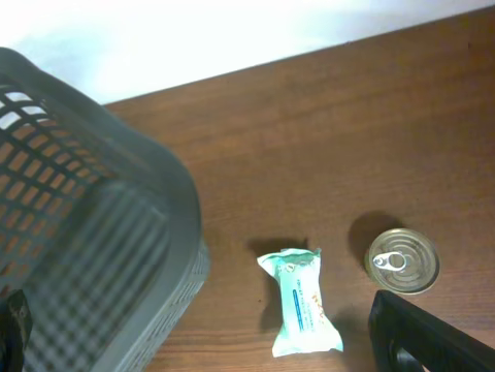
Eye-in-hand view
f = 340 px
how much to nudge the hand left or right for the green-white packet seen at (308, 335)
Right: 125 millimeters.
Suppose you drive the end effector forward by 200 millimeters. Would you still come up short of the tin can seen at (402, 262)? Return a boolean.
True
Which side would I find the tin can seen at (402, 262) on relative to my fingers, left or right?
Right.
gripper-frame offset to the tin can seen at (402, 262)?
Right: 235 millimeters, then down: 173 millimeters, then forward: 247 millimeters.
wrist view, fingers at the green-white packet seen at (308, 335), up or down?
Down.
